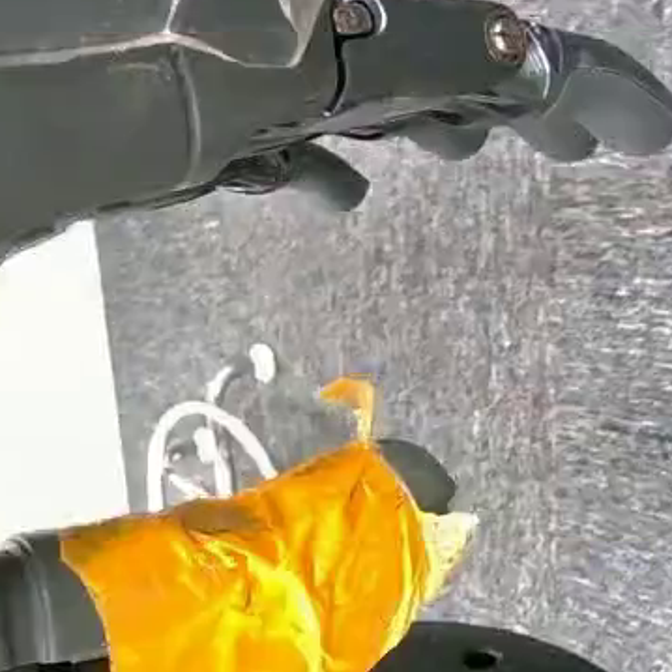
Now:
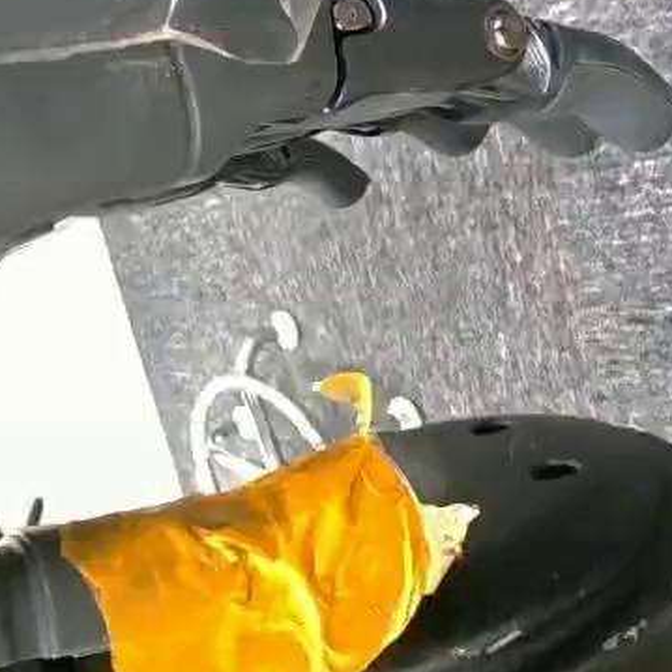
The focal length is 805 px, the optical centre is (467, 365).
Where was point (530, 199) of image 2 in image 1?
[528, 290]
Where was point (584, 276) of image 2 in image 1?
[568, 374]
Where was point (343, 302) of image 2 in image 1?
[326, 348]
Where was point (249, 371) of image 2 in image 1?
[220, 397]
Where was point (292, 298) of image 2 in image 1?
[275, 334]
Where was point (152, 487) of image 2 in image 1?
[102, 503]
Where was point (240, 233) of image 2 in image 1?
[234, 259]
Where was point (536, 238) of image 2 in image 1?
[527, 328]
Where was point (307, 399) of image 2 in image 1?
[275, 432]
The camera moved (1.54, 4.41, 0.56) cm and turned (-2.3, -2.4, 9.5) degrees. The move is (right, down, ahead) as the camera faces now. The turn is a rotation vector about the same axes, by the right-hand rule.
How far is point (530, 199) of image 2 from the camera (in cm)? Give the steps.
Same point in image 1: (528, 290)
Lens distortion: small
With the camera's turn undone = (528, 290) rotated by (2.3, 2.4, -9.5) degrees = (546, 245)
Shift in y = 245 - 199 = 46 px
Pixels from centre = 245 - 365 = -120 px
Depth = (focal length · move down - pixels from centre · move ahead) / shift = (805 · 4.41 - (-120) · 0.56) / 46 = (3550.05 - (-67.2)) / 46 = 3617.25 / 46 = 78.6 cm
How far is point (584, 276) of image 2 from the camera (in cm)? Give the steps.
Same point in image 1: (568, 374)
Lens distortion: small
With the camera's turn undone = (568, 374) rotated by (2.3, 2.4, -9.5) degrees = (600, 322)
Shift in y = 322 - 276 = 46 px
Pixels from centre = 322 - 365 = -43 px
Depth = (focal length · move down - pixels from centre · move ahead) / shift = (805 · 4.41 - (-43) · 0.56) / 46 = (3550.05 - (-24.08)) / 46 = 3574.13 / 46 = 77.7 cm
